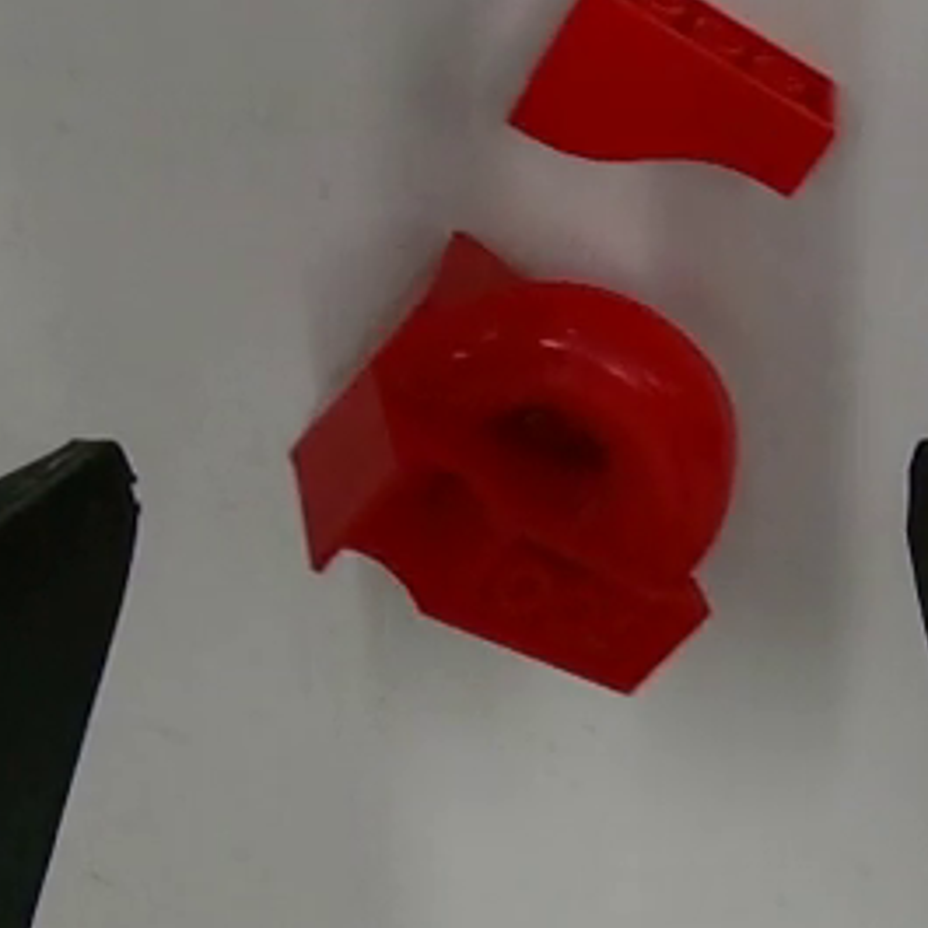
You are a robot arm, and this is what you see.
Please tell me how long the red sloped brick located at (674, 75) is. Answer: About 31 mm.
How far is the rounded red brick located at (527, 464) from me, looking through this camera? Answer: Maybe 160 mm.
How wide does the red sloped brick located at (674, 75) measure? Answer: Somewhere near 19 mm.
